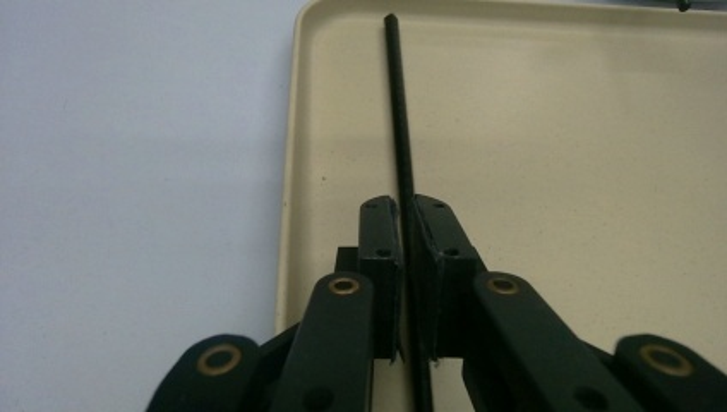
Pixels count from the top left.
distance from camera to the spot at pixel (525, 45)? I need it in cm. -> Close to 20.0 centimetres.
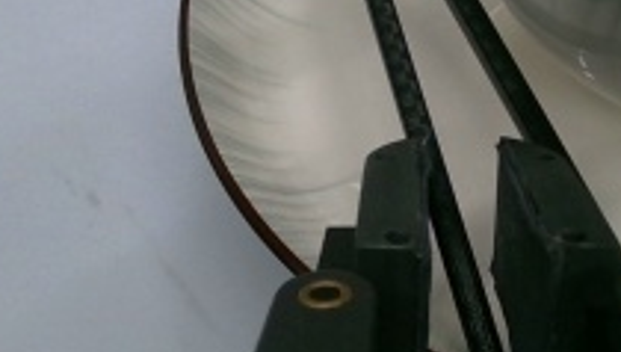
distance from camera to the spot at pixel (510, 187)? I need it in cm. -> Close to 8.5 centimetres.
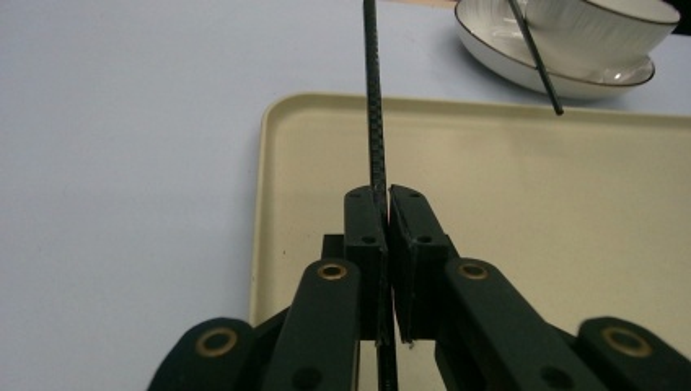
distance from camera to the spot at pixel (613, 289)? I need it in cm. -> Close to 17.5 centimetres.
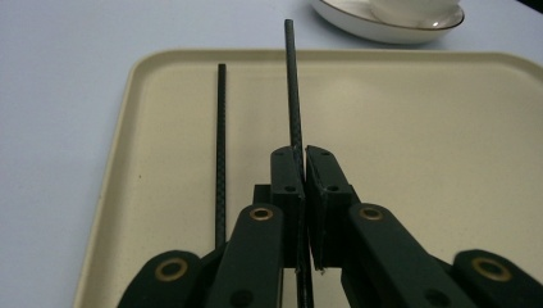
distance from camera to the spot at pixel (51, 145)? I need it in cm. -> Close to 15.9 centimetres.
